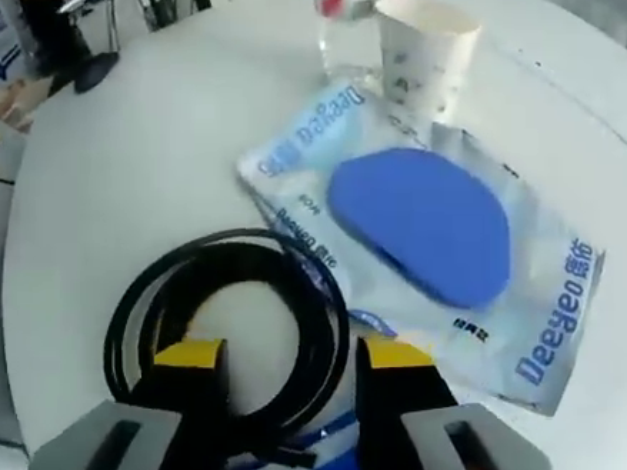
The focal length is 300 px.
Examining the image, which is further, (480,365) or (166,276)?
(166,276)

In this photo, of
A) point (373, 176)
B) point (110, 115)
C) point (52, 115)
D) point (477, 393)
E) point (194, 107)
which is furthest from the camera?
point (52, 115)

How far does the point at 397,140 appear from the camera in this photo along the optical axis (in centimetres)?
18.0

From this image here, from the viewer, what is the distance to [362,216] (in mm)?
153

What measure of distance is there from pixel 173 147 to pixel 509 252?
24.0cm

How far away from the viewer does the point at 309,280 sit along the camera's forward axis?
0.447ft

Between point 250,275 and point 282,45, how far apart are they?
0.273 m

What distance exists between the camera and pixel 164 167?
0.203 m

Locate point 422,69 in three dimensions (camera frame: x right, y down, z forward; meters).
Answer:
(0.068, -0.098, 0.155)

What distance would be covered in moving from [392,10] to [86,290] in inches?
10.80

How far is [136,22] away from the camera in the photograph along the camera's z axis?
1099 mm

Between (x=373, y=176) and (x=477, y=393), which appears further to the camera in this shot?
(x=373, y=176)

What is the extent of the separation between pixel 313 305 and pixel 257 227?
6.1 cm

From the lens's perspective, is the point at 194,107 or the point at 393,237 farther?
the point at 194,107

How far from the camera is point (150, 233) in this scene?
0.173 meters

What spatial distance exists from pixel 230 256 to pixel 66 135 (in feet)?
1.000

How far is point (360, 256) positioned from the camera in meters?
0.148

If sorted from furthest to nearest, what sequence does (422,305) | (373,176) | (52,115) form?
(52,115)
(373,176)
(422,305)

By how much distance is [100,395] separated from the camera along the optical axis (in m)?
0.120

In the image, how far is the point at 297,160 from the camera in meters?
0.179

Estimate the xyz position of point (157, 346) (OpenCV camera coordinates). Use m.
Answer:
(-0.076, 0.058, 0.129)

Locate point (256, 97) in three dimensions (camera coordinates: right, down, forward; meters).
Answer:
(-0.048, -0.117, 0.237)

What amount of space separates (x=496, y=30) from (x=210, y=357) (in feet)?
1.598
